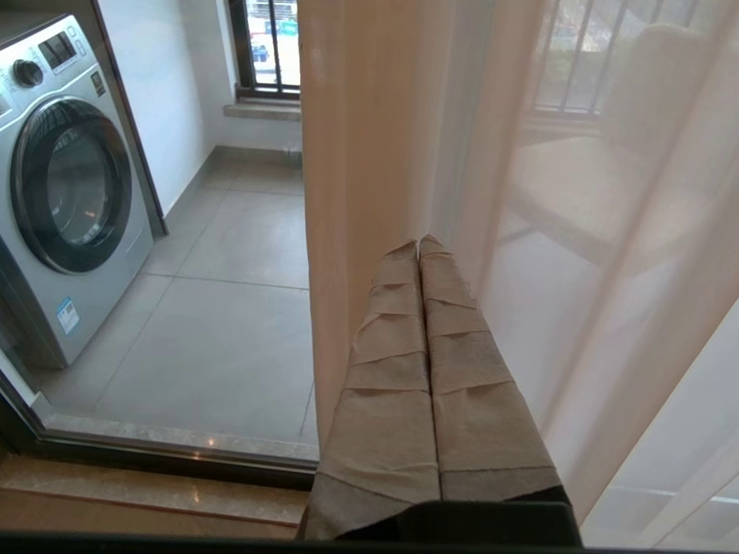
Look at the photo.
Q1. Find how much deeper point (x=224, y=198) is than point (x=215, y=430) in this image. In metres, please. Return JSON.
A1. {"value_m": 0.68}

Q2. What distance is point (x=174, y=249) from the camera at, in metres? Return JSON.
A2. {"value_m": 1.83}

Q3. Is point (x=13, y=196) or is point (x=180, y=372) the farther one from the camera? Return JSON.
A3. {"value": "point (x=180, y=372)"}

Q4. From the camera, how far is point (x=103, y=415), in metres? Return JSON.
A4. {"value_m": 1.38}

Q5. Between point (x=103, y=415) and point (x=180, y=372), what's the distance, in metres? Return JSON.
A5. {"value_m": 0.23}

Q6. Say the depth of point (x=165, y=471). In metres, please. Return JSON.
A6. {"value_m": 1.21}

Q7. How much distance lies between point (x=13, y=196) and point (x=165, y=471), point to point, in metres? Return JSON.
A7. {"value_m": 0.75}

